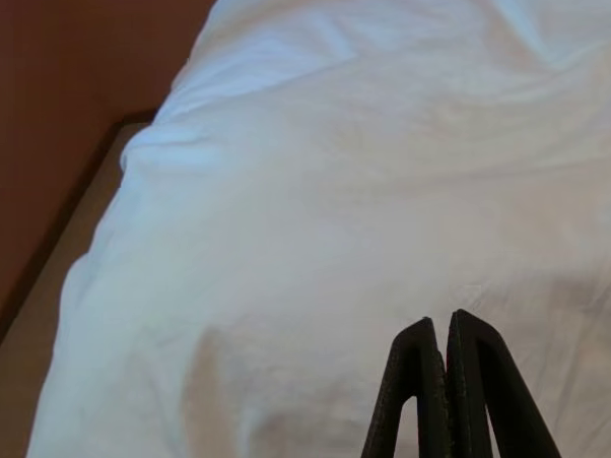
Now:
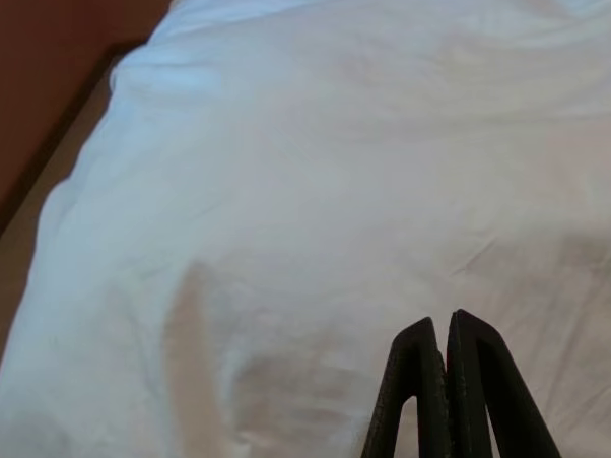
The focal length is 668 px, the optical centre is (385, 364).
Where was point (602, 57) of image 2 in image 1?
[579, 108]
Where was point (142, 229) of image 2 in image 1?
[158, 300]
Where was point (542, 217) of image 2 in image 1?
[531, 265]
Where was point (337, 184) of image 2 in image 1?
[337, 246]
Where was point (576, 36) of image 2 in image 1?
[554, 89]
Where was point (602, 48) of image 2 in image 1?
[578, 99]
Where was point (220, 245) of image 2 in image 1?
[231, 311]
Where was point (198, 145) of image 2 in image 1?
[206, 218]
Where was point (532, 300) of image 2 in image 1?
[527, 342]
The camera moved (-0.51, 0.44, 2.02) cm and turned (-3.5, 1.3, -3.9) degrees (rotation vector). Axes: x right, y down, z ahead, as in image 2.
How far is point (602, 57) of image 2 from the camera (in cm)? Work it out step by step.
Same point in image 1: (579, 108)
Lens distortion: small
Corrected for the turn = (579, 108) rotated by (3.5, -1.3, 3.9) degrees = (586, 76)
Shift in y = 76 - 57 = 19 px
Pixels from centre = 76 - 364 = -288 px
Depth = (focal length × move down - pixels from centre × move ahead) / shift = (668 × 0.44 - (-288) × 2.02) / 19 = (293.92 - (-581.76)) / 19 = 875.68 / 19 = 46.1 cm
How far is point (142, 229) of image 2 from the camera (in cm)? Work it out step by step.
Same point in image 1: (158, 300)
Lens distortion: small
Corrected for the turn = (158, 300) rotated by (3.5, -1.3, 3.9) degrees = (145, 242)
Shift in y = 242 - 229 = 13 px
Pixels from centre = 242 - 364 = -122 px
Depth = (focal length × move down - pixels from centre × move ahead) / shift = (668 × 0.44 - (-122) × 2.02) / 13 = (293.92 - (-246.44)) / 13 = 540.36 / 13 = 41.6 cm
